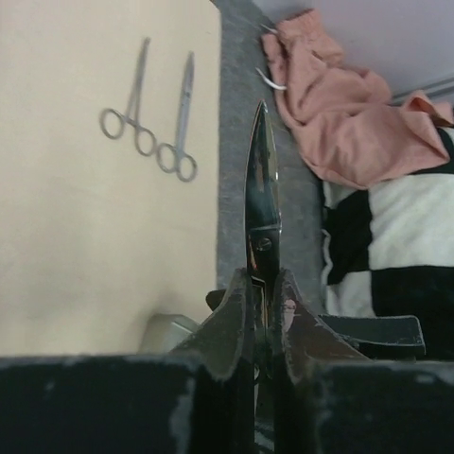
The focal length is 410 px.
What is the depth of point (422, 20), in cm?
69.5
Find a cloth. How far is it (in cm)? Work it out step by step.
Pixel: (369, 141)
Endpoints: (268, 58), (424, 169)
Size in pixels = √((424 − 268)² + (169 − 58)²) = 191 px
True size ≈ 29.5 cm
Distance from the camera = focal length × true size ÷ size in pixels = 410 × 29.5 ÷ 191 = 63.3 cm
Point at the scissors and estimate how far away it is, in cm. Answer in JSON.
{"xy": [130, 117], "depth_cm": 39.2}
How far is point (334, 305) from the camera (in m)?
0.68
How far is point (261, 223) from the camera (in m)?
0.14
